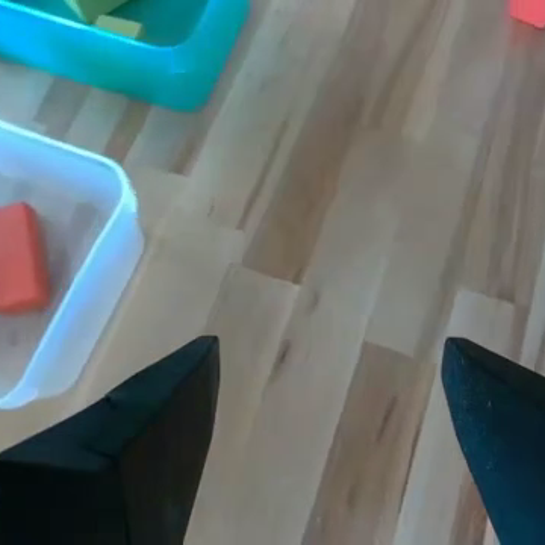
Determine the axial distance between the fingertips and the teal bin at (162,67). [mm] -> 202
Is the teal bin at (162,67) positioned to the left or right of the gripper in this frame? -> left
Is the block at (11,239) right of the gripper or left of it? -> left
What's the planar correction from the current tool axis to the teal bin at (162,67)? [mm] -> 86 to the left; 73 up
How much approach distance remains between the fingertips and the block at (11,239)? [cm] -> 16.7
